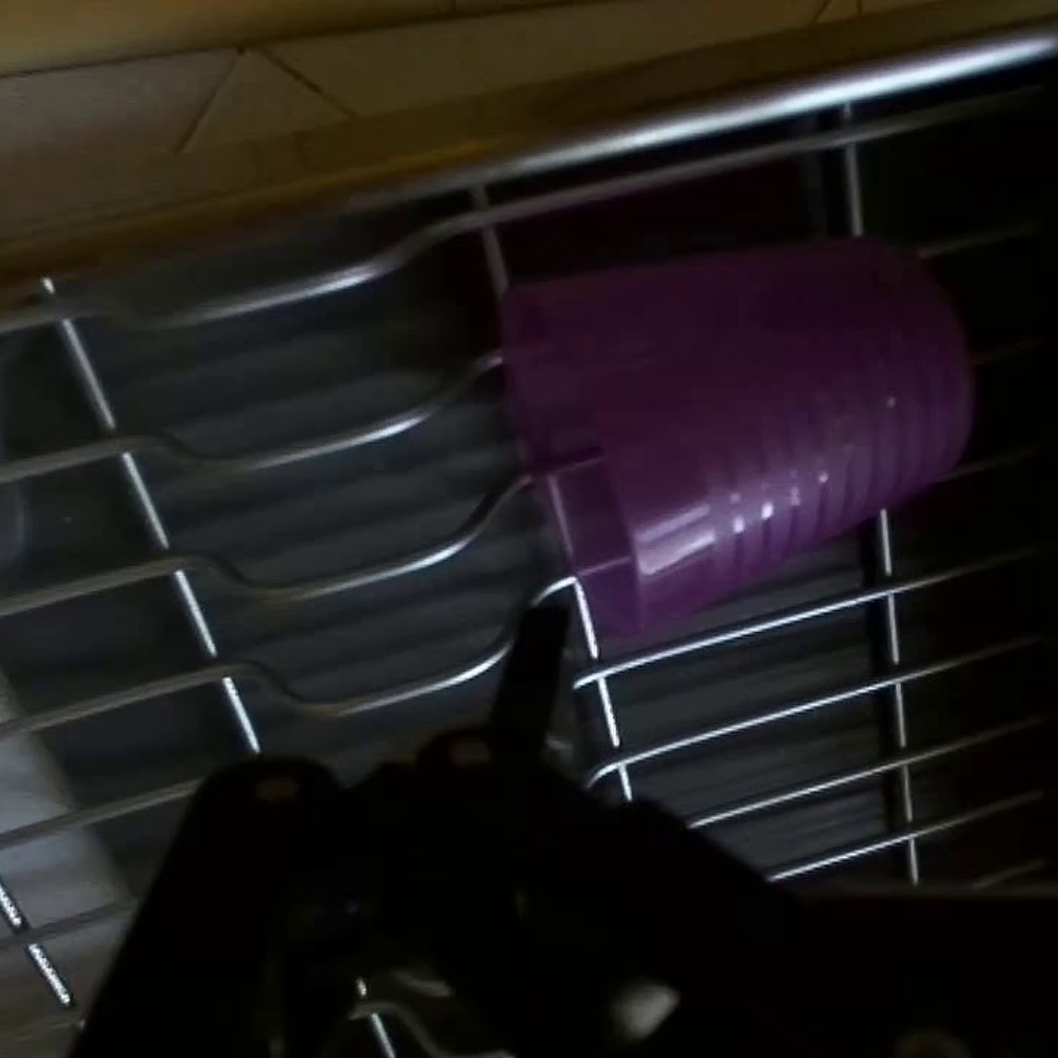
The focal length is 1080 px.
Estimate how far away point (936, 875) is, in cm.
36.0
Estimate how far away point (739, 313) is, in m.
0.207
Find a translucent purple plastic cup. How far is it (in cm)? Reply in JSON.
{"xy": [738, 384], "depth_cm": 20.0}
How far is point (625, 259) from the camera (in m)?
0.253
